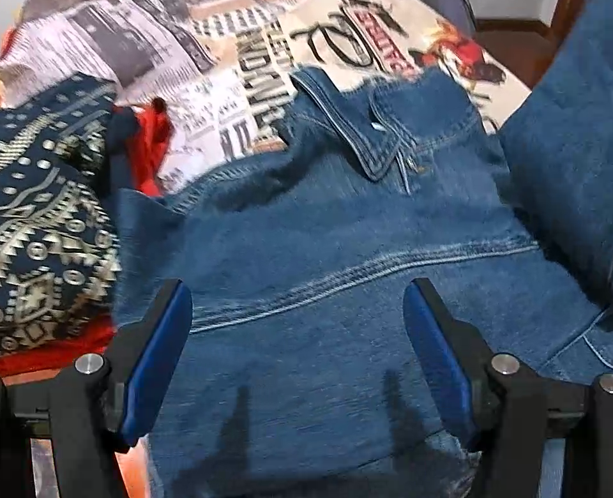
Input: Which lies at a shorter distance from the camera: the point at (4, 71) or the point at (304, 207)?
Output: The point at (304, 207), by the look of it.
Input: From the camera's point of view, is the point at (481, 193) more than 0.69m away?
Output: No.
Input: i need the depth for the point at (469, 23)
Output: Estimated at 1.217m.
Input: Depth estimate for the point at (170, 220), please.
Output: Looks like 0.252m.
